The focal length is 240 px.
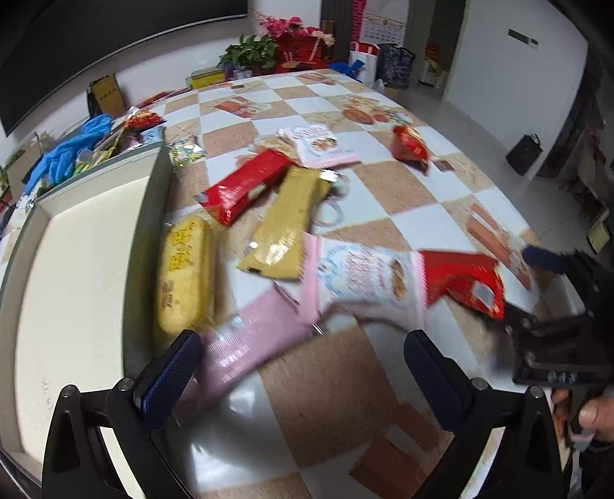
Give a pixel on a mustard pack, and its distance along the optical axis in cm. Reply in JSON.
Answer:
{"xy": [288, 227], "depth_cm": 15.0}

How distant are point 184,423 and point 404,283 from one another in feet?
0.482

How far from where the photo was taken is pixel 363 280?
0.405ft

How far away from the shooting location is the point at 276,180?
0.623ft

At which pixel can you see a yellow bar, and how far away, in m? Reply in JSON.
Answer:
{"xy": [184, 277], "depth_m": 0.122}

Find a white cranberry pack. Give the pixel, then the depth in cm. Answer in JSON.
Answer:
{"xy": [367, 274], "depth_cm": 12.5}

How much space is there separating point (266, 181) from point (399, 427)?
18.7cm

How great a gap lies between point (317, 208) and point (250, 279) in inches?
2.92

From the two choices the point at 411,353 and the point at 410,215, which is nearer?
the point at 411,353

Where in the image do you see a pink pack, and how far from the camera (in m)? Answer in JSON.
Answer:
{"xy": [245, 341], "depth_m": 0.115}

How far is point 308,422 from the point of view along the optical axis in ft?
0.324

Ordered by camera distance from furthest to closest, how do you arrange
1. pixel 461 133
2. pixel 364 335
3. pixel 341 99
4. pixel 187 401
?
pixel 461 133 > pixel 341 99 > pixel 364 335 > pixel 187 401

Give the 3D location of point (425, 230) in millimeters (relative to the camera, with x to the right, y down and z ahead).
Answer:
(94, -16, 175)

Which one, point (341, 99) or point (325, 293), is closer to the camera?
point (325, 293)

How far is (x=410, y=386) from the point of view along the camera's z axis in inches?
4.32

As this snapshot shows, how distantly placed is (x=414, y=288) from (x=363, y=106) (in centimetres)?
29.9

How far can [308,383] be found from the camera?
0.111 m

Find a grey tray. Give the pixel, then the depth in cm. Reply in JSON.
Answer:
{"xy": [147, 238], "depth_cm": 13.5}

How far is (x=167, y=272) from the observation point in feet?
0.411

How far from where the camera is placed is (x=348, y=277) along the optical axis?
0.403ft

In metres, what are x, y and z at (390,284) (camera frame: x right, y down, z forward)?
(0.046, 0.019, 0.126)

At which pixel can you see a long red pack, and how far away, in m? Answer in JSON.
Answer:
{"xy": [245, 186], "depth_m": 0.171}

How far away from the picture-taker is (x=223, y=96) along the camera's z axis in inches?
12.98
